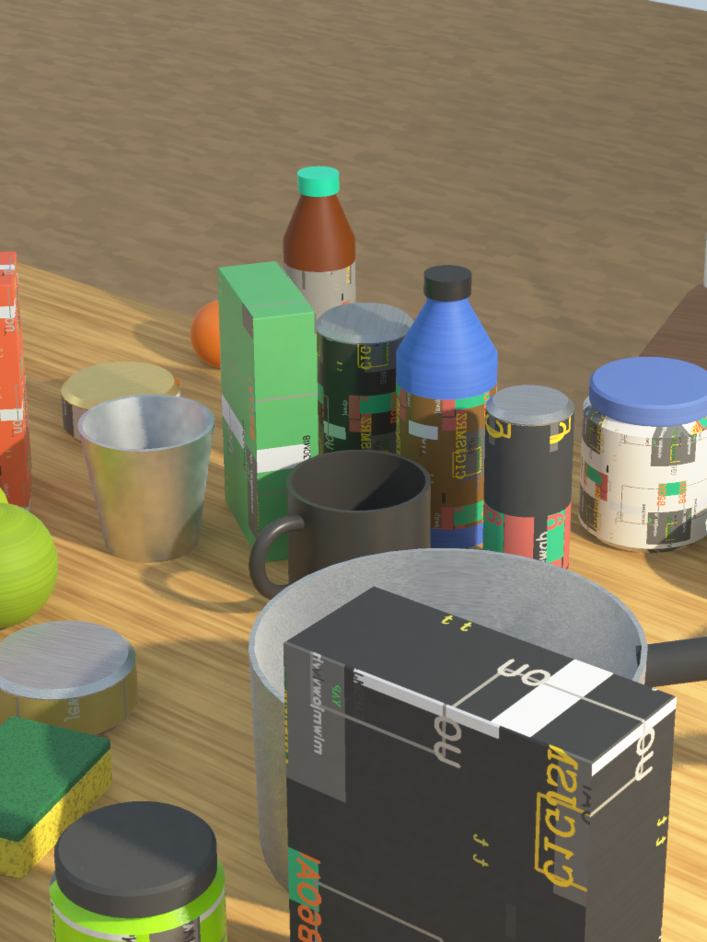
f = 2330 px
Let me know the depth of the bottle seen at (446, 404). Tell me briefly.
It's 1.46 m away.
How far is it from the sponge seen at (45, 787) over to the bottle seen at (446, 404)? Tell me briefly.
Best guess: 0.39 m.
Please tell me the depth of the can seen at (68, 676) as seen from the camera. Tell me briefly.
Its depth is about 1.30 m.
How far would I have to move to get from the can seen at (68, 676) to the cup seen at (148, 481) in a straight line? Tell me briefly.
Looks like 0.20 m.
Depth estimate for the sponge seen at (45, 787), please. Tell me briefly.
About 1.20 m from the camera.
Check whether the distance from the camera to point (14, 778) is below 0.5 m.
nope
